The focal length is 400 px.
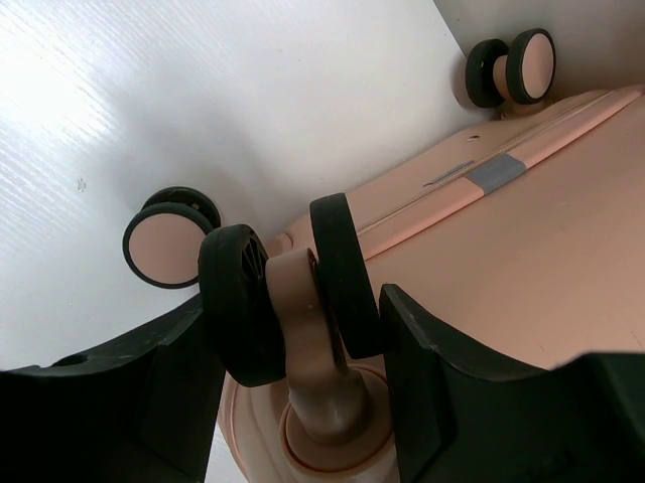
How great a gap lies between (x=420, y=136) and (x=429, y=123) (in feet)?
0.045

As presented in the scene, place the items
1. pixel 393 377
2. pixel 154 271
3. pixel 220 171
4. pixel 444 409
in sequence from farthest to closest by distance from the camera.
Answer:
pixel 220 171 > pixel 154 271 > pixel 393 377 > pixel 444 409

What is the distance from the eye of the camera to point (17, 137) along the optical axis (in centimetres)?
23.1

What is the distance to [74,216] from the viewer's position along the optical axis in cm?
25.4

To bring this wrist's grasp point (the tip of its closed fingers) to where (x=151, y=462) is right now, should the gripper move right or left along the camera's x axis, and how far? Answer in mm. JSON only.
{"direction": "left", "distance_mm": 29}

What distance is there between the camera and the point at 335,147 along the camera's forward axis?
1.039 ft

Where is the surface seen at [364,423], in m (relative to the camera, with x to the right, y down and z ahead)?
(0.013, 0.057, 0.132)

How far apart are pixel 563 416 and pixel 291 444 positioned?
0.111 meters

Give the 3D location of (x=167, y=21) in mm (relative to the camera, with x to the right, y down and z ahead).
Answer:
(-98, -141, 246)

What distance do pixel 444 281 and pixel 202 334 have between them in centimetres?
12.6

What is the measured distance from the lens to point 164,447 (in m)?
0.085

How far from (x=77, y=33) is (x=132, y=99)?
1.70 inches

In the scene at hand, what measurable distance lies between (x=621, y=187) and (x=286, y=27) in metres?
0.234

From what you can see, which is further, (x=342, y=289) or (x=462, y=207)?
(x=462, y=207)

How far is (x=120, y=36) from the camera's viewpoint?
0.238 m

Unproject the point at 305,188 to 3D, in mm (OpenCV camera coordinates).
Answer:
(-16, -47, 317)

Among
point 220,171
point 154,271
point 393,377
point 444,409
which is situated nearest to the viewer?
point 444,409

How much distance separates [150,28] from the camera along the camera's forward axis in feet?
0.798

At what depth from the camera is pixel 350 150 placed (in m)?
0.323

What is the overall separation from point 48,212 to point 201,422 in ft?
0.680

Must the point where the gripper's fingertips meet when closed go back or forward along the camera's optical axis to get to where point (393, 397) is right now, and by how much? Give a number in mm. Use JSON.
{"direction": "back", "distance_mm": 34}

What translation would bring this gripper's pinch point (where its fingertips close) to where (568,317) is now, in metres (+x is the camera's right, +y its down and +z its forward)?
(0.113, 0.014, 0.028)

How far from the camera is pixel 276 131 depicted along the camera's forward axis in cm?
29.4

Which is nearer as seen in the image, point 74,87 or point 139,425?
point 139,425

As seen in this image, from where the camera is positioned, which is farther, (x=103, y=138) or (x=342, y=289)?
(x=103, y=138)

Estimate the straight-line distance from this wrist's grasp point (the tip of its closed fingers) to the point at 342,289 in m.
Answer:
0.034

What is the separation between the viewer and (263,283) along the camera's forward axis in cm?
12.8
